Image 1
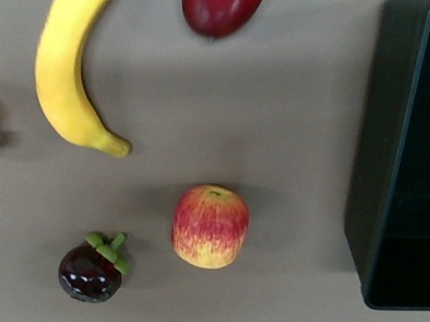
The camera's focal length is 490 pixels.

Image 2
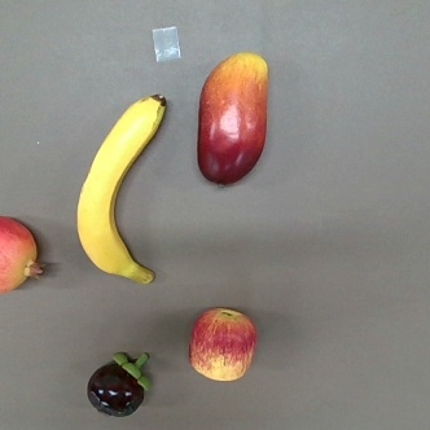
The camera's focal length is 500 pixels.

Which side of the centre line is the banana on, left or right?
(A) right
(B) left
B

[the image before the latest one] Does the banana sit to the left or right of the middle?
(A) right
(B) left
B

